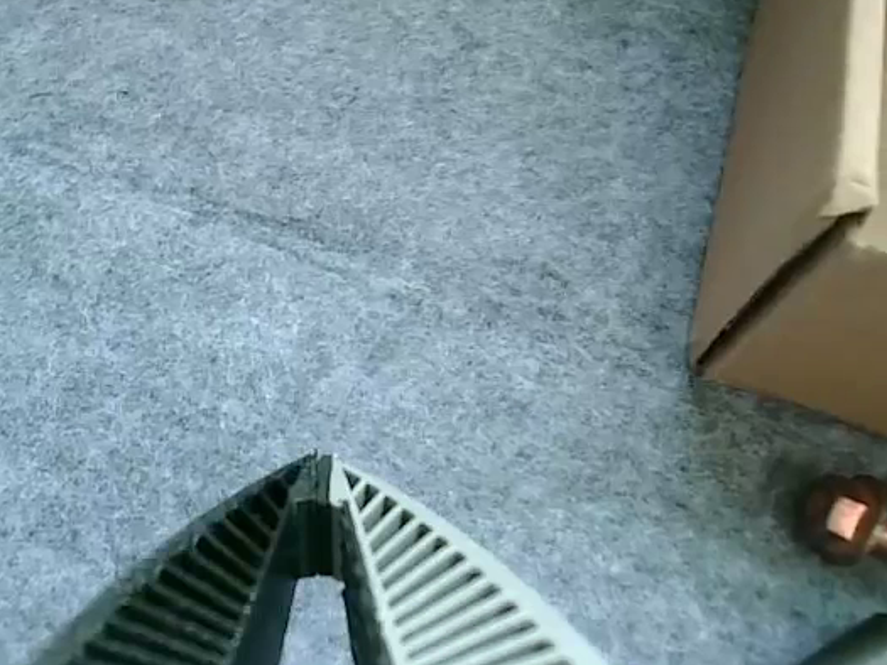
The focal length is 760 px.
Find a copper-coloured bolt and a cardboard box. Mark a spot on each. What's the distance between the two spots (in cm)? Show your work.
Copper-coloured bolt: at (848, 524), depth ≈ 15.4 cm
Cardboard box: at (794, 321), depth ≈ 14.7 cm
Difference across the image ≈ 4.3 cm
Depth difference = 15.4 - 14.7 = 0.7 cm
Straight-line distance = √(difference across the image² + depth difference²) = √(4.3² + 0.7²) = 4.4 cm
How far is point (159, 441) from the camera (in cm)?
17.8
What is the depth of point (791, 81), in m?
0.166
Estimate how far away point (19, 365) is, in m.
0.188
